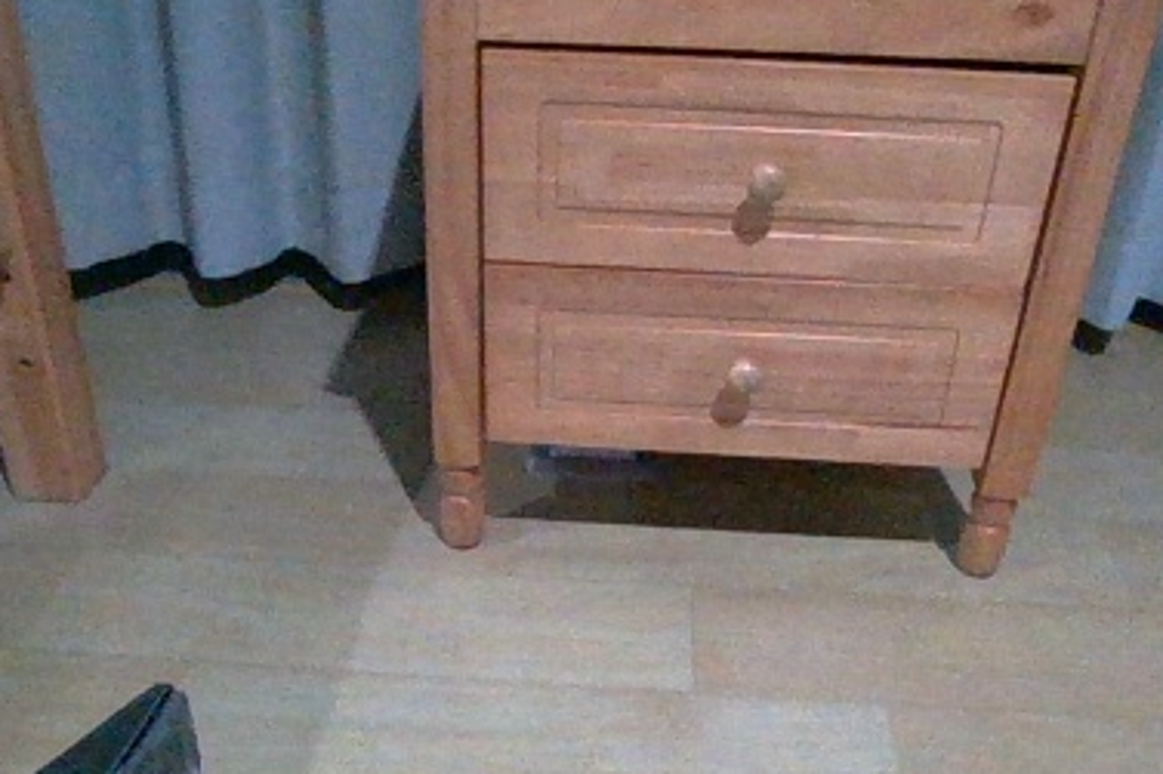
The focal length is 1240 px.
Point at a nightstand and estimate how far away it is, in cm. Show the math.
Location: (797, 7)
Edges: (423, 180), (1103, 221)
Size in the image = sqrt((1103 - 423)^2 + (221 - 180)^2) = 681 px
True size ≈ 44.6 cm
Distance = focal length * true size / size in the image = 1240 * 44.6 / 681 = 81.2 cm
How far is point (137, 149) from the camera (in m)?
1.218
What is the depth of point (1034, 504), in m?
1.072
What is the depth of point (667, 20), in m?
0.752
